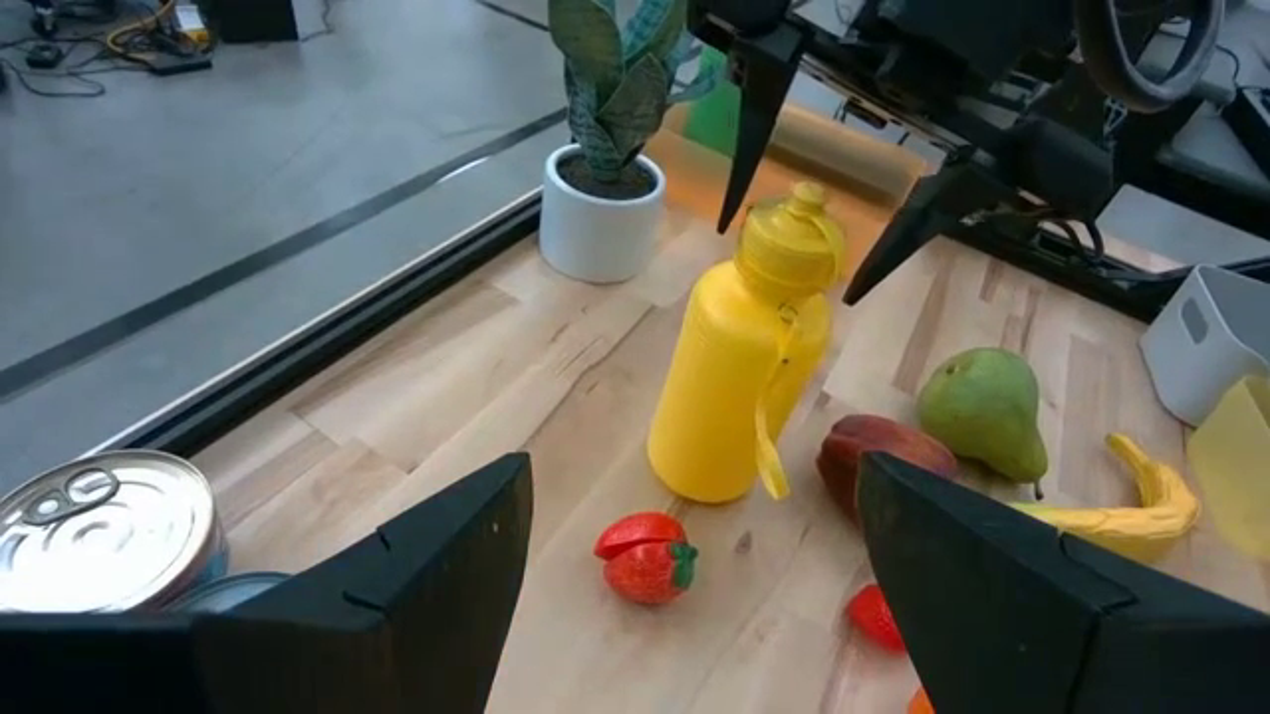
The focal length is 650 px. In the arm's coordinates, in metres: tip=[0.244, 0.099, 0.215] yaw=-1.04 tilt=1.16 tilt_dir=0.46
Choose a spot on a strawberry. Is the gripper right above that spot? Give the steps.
Strawberry: at (870, 617)
Where the gripper would land: below the image
Error right in the image ≈ 0.148 m
Error up in the image ≈ 0.084 m
Image right, in the arm's axes = (cos(yaw), sin(yaw)) = (cos(-1.04), sin(-1.04)) = (0.506, -0.862)
Image up, in the arm's axes = (-sin(yaw), cos(yaw)) = (0.862, 0.506)
Move = error right × image right + error up × image up = 0.148 × (0.506, -0.862) + 0.084 × (0.862, 0.506) = (0.147, -0.085) m
Goal = tip + move = (0.244, 0.099) + (0.147, -0.085) = (0.391, 0.014) m
Length of the move = √(0.147² + (-0.085)²) = 0.170 m
Lined up (within 0.02 m)? 0.170 ≥ 0.02, so no
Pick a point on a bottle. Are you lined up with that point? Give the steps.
Bottle: at (751, 346)
Where the gripper would land: below the image
Error right in the image ≈ 0.058 m
Error up in the image ≈ 0.154 m
Image right, in the arm's axes = (cos(yaw), sin(yaw)) = (cos(-1.04), sin(-1.04)) = (0.506, -0.862)
Image up, in the arm's axes = (-sin(yaw), cos(yaw)) = (0.862, 0.506)
Move = error right × image right + error up × image up = 0.058 × (0.506, -0.862) + 0.154 × (0.862, 0.506) = (0.162, 0.028) m
Goal = tip + move = (0.244, 0.099) + (0.162, 0.028) = (0.406, 0.127) m
Length of the move = √(0.162² + 0.028²) = 0.164 m
Lined up (within 0.02 m)? 0.164 ≥ 0.02, so no
